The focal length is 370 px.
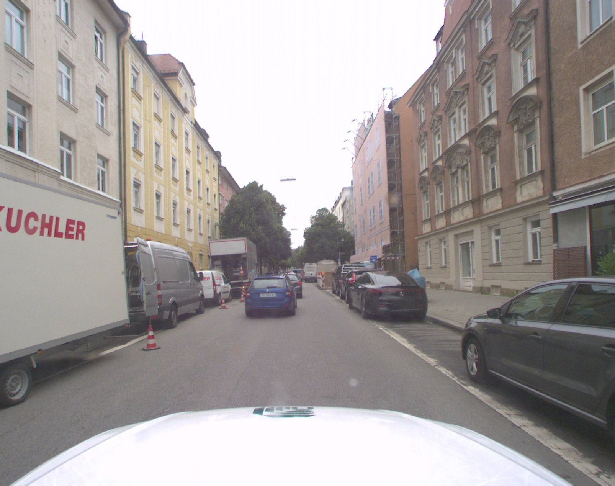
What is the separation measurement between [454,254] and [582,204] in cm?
1029

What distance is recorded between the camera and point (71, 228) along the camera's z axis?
5.62 m

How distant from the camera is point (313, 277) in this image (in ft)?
169

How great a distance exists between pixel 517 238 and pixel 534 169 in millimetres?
2729

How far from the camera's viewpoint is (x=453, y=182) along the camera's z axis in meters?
22.3

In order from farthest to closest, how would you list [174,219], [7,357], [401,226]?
1. [401,226]
2. [174,219]
3. [7,357]

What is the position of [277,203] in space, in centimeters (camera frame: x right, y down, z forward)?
(-609, -744, 7332)

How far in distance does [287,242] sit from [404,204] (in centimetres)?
2645

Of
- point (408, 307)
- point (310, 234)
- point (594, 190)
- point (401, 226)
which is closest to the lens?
point (408, 307)

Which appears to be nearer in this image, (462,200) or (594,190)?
(594,190)

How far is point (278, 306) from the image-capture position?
12.0m

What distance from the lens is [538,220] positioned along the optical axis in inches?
617

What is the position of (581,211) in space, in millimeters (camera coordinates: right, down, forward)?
(8662, -959, 12695)

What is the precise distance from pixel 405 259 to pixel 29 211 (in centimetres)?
3004

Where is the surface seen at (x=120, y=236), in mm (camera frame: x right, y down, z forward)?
(-3778, -134, 7230)

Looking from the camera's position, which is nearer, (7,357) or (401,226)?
(7,357)

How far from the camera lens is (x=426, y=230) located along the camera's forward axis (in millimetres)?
27063

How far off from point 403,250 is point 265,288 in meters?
22.9

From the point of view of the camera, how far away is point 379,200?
117 feet

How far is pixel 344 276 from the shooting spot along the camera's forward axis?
19360 millimetres

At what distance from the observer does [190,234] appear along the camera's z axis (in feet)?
114

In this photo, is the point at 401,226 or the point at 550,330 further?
the point at 401,226

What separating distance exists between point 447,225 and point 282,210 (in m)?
52.5
